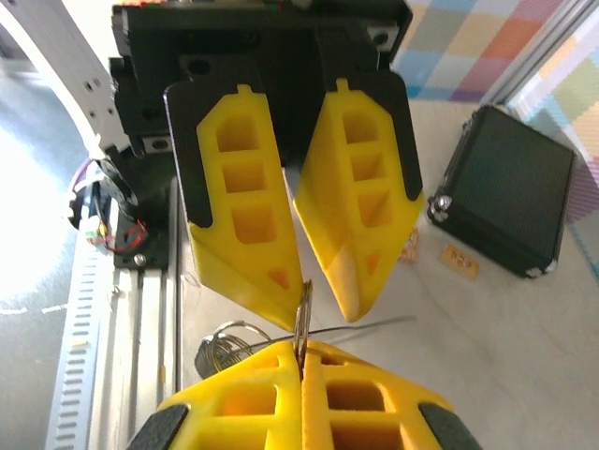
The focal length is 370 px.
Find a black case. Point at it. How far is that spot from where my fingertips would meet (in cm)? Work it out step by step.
Where the fingertips would meet: at (301, 365), depth ≈ 9.3 cm
Black case: at (500, 199), depth ≈ 60.2 cm
Forward = object depth - fingertip depth = 60.2 - 9.3 = 50.9 cm
Right of the fingertips ≈ 33.6 cm
Down from the fingertips ≈ -8.0 cm
Straight-line distance = √(forward² + right² + down²) = √(50.9² + 33.6² + (-8.0)²) = 61.5 cm
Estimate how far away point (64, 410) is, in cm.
40.7
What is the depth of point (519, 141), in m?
0.683
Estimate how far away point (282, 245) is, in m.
0.093
